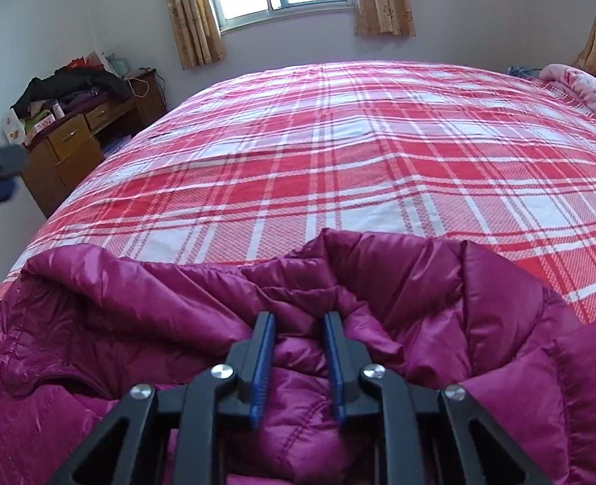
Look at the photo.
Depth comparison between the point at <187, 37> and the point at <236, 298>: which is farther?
The point at <187, 37>
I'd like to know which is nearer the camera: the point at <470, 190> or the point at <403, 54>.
The point at <470, 190>
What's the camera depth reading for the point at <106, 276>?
12.2 cm
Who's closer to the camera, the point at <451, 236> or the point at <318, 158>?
The point at <451, 236>
